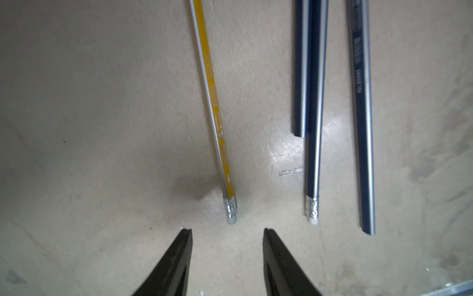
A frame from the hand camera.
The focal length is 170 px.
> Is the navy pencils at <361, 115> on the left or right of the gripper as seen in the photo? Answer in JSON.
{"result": "right"}
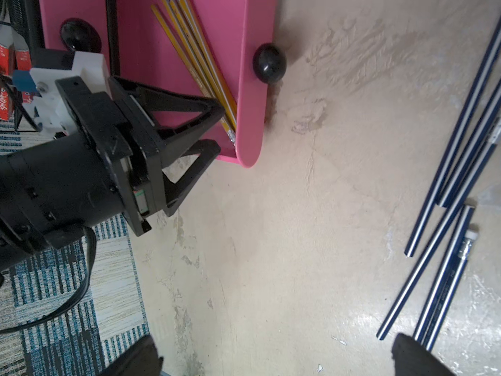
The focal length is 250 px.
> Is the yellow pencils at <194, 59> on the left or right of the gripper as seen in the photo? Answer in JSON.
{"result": "left"}
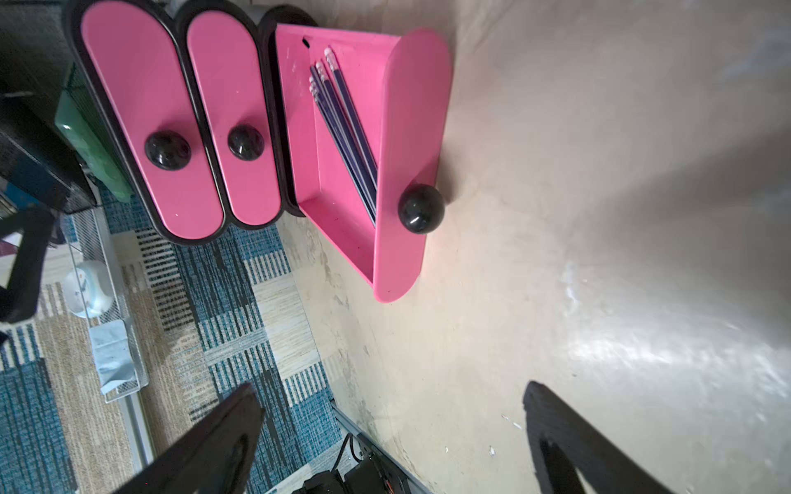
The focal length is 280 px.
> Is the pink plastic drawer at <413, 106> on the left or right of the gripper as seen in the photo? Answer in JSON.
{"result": "right"}
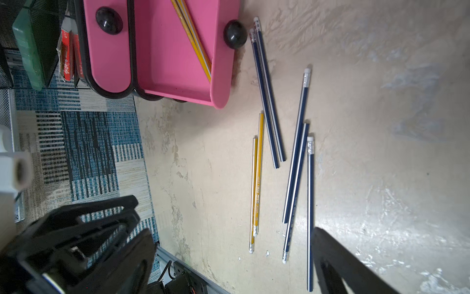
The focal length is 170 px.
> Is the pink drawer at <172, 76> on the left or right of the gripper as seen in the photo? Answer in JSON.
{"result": "left"}
